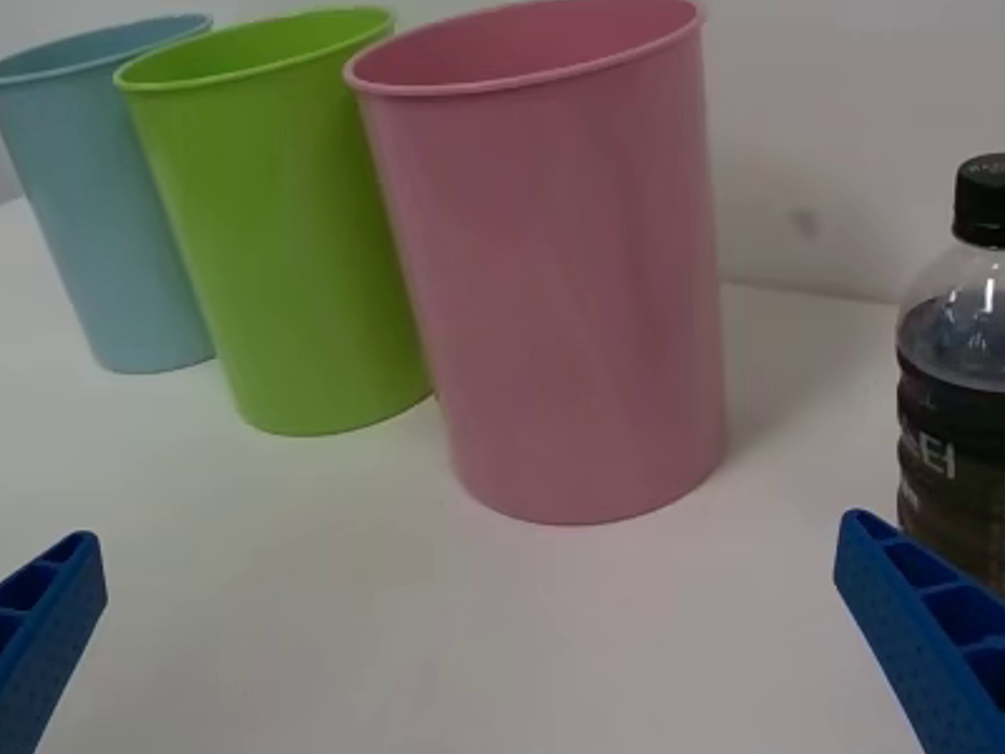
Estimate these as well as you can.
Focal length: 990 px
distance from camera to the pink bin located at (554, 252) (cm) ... 41.8
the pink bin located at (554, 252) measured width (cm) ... 14.4
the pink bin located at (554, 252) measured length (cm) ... 26.7
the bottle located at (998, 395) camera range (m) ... 0.318
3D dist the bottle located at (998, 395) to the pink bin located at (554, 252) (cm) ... 17.5
